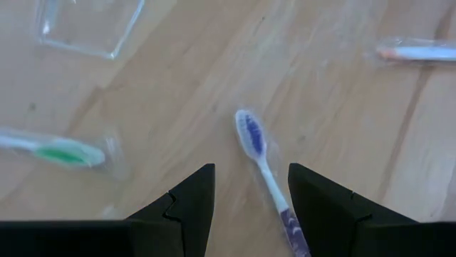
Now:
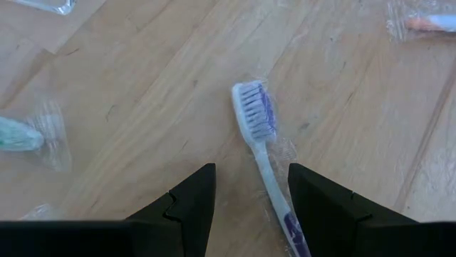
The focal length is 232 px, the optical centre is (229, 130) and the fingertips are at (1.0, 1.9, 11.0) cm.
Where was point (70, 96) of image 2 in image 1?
[123, 123]
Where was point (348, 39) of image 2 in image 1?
[334, 67]
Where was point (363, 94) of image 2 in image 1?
[347, 111]
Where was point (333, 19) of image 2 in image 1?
[321, 52]
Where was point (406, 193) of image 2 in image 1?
[385, 191]
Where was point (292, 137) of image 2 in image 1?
[292, 148]
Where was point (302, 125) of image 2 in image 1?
[300, 137]
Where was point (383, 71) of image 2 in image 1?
[362, 92]
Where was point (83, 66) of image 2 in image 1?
[129, 97]
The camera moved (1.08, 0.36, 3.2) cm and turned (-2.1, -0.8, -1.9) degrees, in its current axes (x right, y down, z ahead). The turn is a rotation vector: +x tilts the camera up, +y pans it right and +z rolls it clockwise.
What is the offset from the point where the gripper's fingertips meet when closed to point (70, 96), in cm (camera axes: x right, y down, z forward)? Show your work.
In image 1: (123, 123)
Lens distortion: small
Corrected for the turn = (123, 123) rotated by (2.1, 0.8, 1.9) degrees = (127, 111)
Disparity in x = 127 - 70 = 57 px
Pixels from centre = 127 - 229 = -102 px
Depth = (focal length * move right - pixels from centre * move ahead) / disparity = (232 * 1.08 - (-102) * 3.2) / 57 = (250.56 - (-326.4)) / 57 = 576.96 / 57 = 10.1 cm
Right of the camera = (x - centre x) * depth / focal length = (70 - 229) * 10.1 / 232 = -6.9 cm
Down from the camera = (y - centre y) * depth / focal length = (96 - 130) * 10.1 / 232 = -1.5 cm
From the fingertips = (right, down, depth) - fingertips = (-6.9, -1.5, 10.1) - (1.0, 1.9, 11.0) = (-7.9, -3.4, -0.9) cm
Would the fingertips close on that exact spot? no
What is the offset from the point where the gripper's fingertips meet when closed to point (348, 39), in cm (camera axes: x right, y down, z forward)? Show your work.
In image 1: (334, 67)
Lens distortion: small
Corrected for the turn = (334, 67) rotated by (2.1, 0.8, 1.9) degrees = (341, 61)
Disparity in y = 61 - 39 = 22 px
Pixels from centre = 61 - 130 = -69 px
Depth = (focal length * move down - pixels from centre * move ahead) / disparity = (232 * 0.36 - (-69) * 3.2) / 22 = (83.52 - (-220.8)) / 22 = 304.32 / 22 = 13.8 cm
Right of the camera = (x - centre x) * depth / focal length = (348 - 229) * 13.8 / 232 = 7.1 cm
Down from the camera = (y - centre y) * depth / focal length = (39 - 130) * 13.8 / 232 = -5.4 cm
From the fingertips = (right, down, depth) - fingertips = (7.1, -5.4, 13.8) - (1.0, 1.9, 11.0) = (6.1, -7.3, 2.8) cm
Would the fingertips close on that exact spot? no
